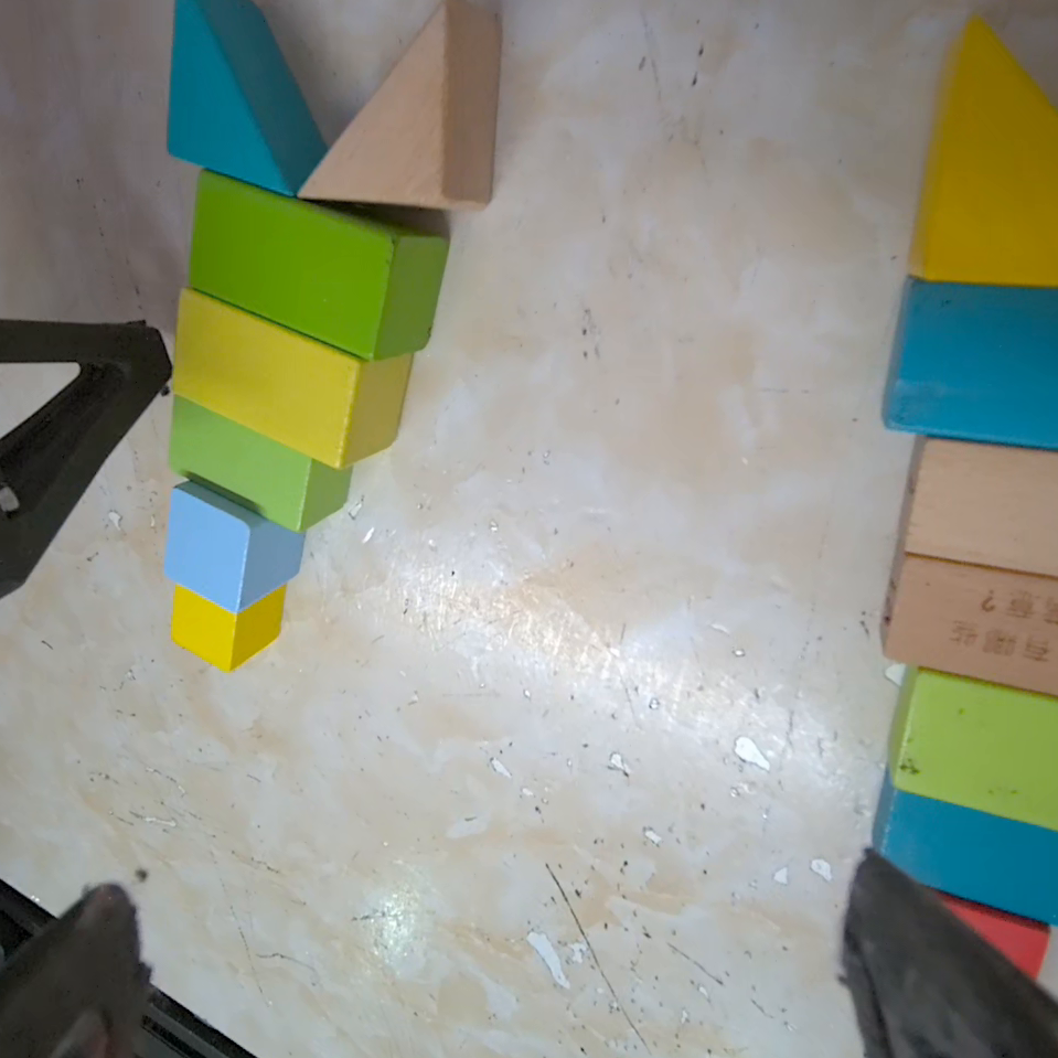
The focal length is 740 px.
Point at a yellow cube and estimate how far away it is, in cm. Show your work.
Position in the image: (317, 398)
Opposite edges: (174, 352), (398, 419)
Size in the image = √((398 - 174)² + (419 - 352)²) = 234 px
Real size ≈ 6.5 cm
Distance = focal length · real size / size in the image = 740 · 6.5 / 234 = 20.6 cm
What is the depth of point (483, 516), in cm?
21.9
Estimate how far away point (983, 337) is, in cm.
14.9
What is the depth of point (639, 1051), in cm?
24.6
